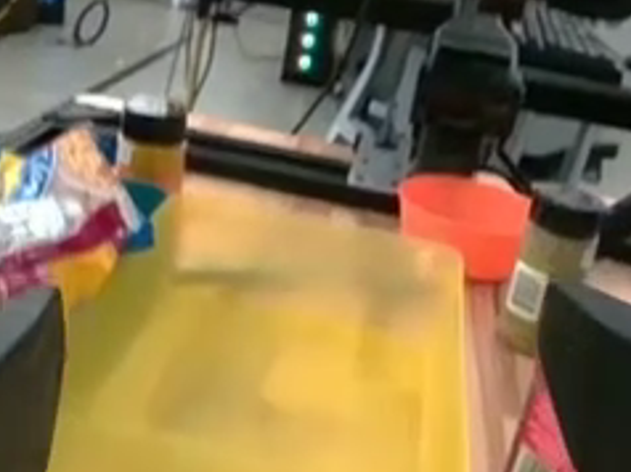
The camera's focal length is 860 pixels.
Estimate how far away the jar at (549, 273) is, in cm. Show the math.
Actual size ≈ 11.1 cm
Edges: (526, 354), (575, 189)
Apparent size = √((575 − 526)² + (354 − 189)²) = 172 px
Depth = focal length × actual size ÷ apparent size = 860 × 11.1 ÷ 172 = 55.5 cm
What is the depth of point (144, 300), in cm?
52.7
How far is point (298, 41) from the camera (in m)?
4.756
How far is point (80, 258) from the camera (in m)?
0.363
